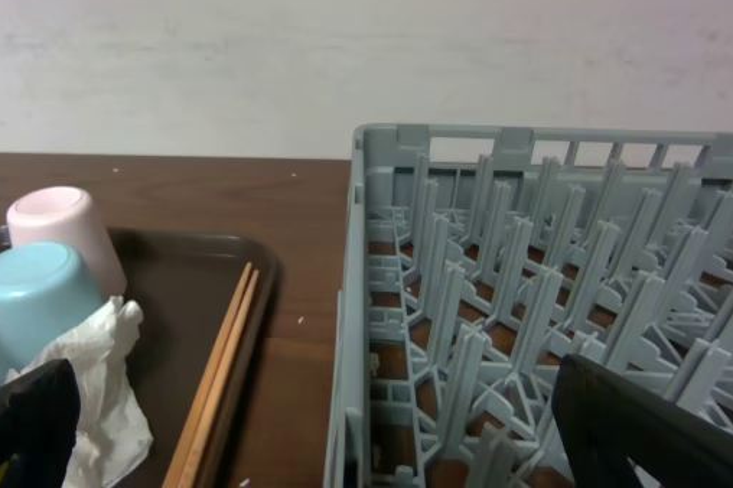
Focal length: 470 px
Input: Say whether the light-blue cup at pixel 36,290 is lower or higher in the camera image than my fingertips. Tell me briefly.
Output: In the camera image, the light-blue cup at pixel 36,290 appears higher than the fingertips.
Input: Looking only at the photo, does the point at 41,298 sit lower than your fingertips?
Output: No.
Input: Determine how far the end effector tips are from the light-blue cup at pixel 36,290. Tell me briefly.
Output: That's about 214 millimetres.
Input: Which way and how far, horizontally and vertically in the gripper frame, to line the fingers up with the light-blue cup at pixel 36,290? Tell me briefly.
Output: Move 150 millimetres to the left and 63 millimetres down.
